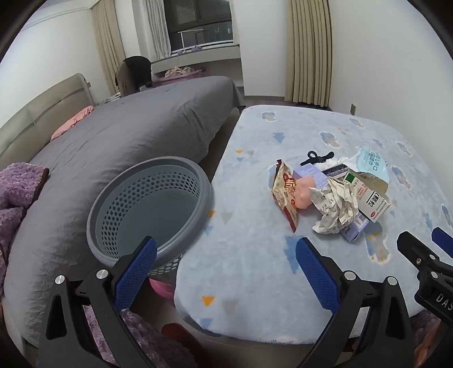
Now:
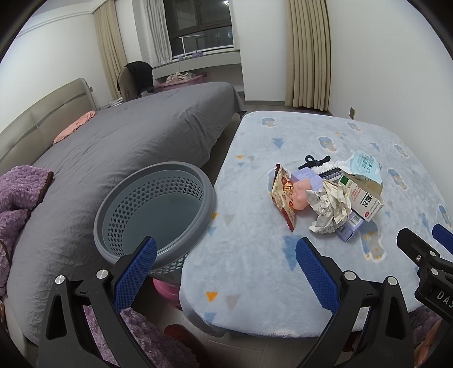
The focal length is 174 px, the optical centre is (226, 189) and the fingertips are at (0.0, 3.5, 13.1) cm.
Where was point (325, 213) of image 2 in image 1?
[330, 213]
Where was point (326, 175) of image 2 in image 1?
[330, 172]
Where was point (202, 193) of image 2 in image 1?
[199, 189]
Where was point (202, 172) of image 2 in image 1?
[198, 168]
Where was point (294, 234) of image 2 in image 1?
[296, 234]
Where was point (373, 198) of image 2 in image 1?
[379, 198]
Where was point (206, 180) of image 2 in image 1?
[203, 175]
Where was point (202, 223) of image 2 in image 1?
[198, 221]
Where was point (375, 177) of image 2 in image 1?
[383, 175]
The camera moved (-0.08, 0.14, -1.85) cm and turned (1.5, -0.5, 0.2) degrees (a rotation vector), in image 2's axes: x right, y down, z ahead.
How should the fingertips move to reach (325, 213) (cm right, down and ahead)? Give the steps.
Match in image 1: (330, 213)
Lens distortion: too large to triangulate
Estimated depth ~ 20.7 cm
Right of the camera ~ 13.3 cm
Down from the camera ~ 3.2 cm
Offset = (right, down, depth) - fingertips = (13.3, 3.2, 20.7) - (0.0, 3.5, 13.1) = (13.3, -0.3, 7.6) cm
Between the fingers? no
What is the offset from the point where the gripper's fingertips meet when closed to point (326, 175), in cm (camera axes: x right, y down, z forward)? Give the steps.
Match in image 1: (330, 172)
Lens distortion: too large to triangulate
Estimated depth ~ 27.3 cm
Right of the camera ~ 17.7 cm
Down from the camera ~ -2.5 cm
Offset = (right, down, depth) - fingertips = (17.7, -2.5, 27.3) - (0.0, 3.5, 13.1) = (17.7, -6.0, 14.2) cm
Between the fingers? no
